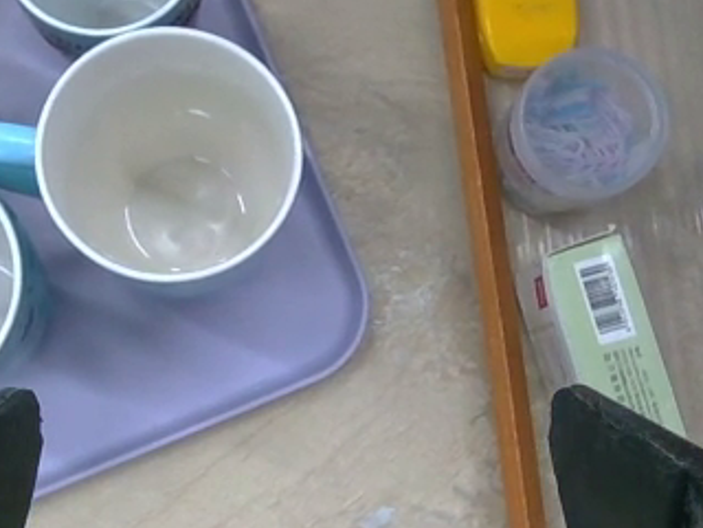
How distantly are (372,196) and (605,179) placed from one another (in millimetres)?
98

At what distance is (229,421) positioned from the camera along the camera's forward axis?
361 millimetres

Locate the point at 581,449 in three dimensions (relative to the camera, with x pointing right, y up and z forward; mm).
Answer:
(36, -29, 135)

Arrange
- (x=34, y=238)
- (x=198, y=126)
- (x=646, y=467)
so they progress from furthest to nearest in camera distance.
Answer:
1. (x=34, y=238)
2. (x=198, y=126)
3. (x=646, y=467)

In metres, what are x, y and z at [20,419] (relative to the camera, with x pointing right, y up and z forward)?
(-0.054, -0.025, 0.137)

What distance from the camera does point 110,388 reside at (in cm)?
35.3

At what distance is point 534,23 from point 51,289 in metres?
0.236

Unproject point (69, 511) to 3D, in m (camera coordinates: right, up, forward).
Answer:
(-0.117, -0.102, 0.345)

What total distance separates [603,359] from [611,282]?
30 millimetres

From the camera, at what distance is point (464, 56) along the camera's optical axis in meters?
0.374

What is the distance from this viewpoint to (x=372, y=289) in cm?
37.9

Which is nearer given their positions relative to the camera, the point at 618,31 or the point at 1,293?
the point at 1,293

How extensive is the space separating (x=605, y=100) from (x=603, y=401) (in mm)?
241

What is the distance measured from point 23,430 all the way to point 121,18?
0.274 meters

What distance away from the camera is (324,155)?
38.5 centimetres

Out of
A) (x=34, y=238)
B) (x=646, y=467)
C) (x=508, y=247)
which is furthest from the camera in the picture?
(x=508, y=247)

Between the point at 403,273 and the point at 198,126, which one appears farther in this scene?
the point at 403,273

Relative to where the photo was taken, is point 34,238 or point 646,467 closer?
point 646,467

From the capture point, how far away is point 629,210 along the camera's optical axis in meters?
0.400

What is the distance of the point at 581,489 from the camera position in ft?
0.442

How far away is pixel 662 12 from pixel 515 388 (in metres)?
0.195

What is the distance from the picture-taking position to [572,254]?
0.335 meters

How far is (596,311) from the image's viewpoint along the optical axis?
330mm
